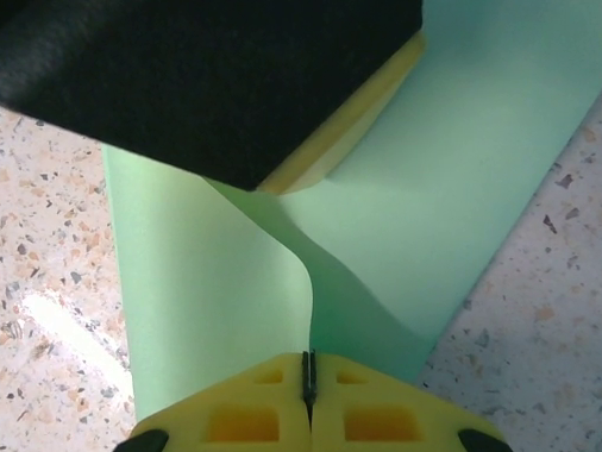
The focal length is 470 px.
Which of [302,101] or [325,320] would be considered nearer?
[302,101]

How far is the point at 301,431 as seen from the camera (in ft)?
0.21

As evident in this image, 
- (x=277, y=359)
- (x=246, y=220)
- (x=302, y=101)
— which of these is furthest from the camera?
(x=246, y=220)

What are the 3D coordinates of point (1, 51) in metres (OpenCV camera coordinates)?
(-0.029, -0.017, 0.044)

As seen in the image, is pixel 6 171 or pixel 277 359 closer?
pixel 277 359

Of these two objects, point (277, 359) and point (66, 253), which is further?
point (66, 253)

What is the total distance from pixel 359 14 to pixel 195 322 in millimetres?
77

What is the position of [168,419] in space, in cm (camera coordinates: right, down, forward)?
(-1.9, 2.8, 6.7)

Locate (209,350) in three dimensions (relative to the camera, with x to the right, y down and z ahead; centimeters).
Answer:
(-2.1, 2.8, 10.8)

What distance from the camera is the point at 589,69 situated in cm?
10.1

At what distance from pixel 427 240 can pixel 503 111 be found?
0.112 feet

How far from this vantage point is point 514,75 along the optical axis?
10.3cm

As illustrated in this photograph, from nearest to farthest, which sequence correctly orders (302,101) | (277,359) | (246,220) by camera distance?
(302,101), (277,359), (246,220)

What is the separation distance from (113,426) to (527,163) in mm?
112

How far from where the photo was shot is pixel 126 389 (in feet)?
0.36

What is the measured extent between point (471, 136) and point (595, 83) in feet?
0.10

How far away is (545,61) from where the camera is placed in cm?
10.3

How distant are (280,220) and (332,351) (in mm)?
32

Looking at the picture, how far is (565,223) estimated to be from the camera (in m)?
0.10

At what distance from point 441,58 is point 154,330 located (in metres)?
0.09

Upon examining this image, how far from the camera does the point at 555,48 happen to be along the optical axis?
0.10 meters

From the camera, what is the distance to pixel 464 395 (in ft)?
0.33

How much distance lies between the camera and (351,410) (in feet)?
0.23
